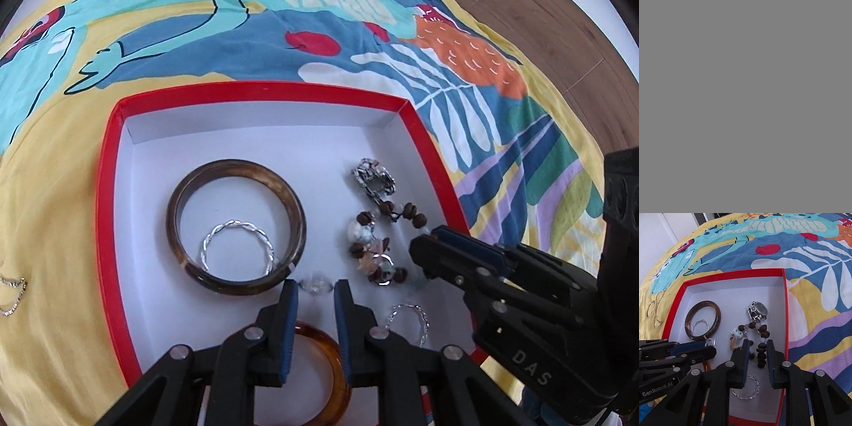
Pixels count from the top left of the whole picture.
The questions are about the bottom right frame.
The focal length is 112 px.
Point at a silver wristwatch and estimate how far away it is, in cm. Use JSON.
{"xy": [757, 311], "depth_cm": 15.4}
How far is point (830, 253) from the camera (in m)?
0.192
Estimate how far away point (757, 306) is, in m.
0.157
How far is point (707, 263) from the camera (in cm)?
27.2
